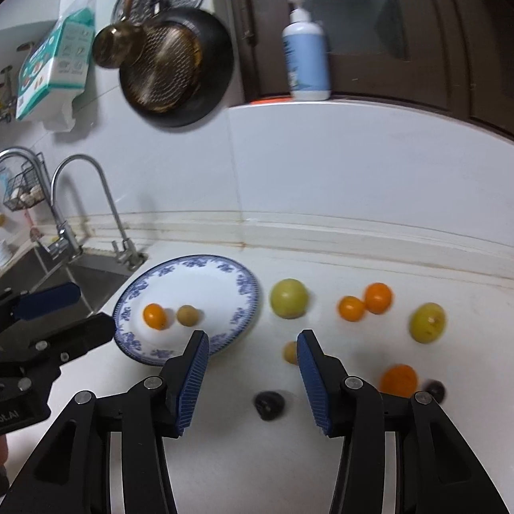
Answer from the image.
Width-wise, the big yellow-green round fruit at (289, 298) comes in at 5.0 centimeters.
Comparing the small orange fruit at (154, 316) with the steel sink, the nearer to the camera is the small orange fruit.
The distance separating the steel sink at (62, 275) and the small orange fruit at (154, 316) is roughly 42.4 centimeters.
Out of the bigger orange fruit at (399, 379) and the small tan round fruit at (187, 315), closest to the camera is the bigger orange fruit.
Out of the dark round pan and the white counter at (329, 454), closest to the camera is the white counter.
